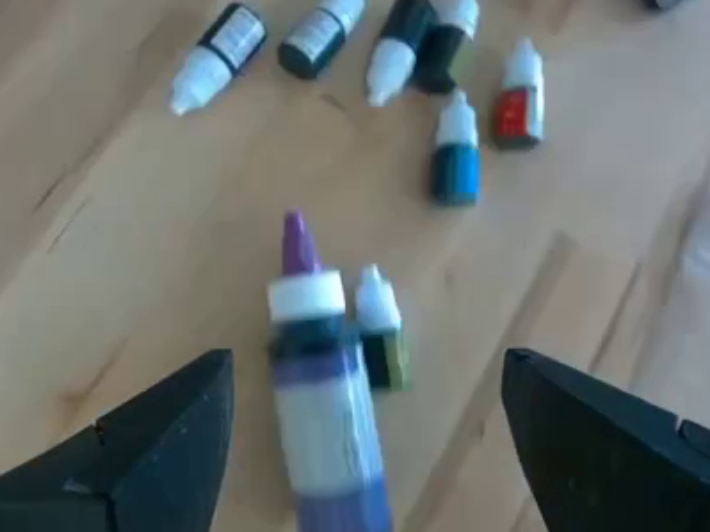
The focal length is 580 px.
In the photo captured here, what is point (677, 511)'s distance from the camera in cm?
6.4

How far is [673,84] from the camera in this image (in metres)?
0.292

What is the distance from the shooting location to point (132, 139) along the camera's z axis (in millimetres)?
220

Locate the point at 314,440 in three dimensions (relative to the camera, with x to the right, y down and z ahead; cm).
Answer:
(-1.4, 6.0, 19.6)

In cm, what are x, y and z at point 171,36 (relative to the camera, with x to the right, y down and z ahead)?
(-7.3, -9.1, 22.9)

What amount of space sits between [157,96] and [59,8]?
49mm

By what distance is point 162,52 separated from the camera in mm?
227

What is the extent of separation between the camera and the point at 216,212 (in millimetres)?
225

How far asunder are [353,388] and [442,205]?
94 mm

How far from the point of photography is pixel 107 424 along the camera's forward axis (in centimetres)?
7.3

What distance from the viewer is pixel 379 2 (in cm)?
25.4

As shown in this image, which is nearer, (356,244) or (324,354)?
(324,354)

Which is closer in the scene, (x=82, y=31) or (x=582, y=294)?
(x=82, y=31)

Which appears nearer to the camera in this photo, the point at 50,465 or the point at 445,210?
the point at 50,465

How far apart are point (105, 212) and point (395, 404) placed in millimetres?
136

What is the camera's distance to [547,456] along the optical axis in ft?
0.300

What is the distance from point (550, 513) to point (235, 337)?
0.152 metres
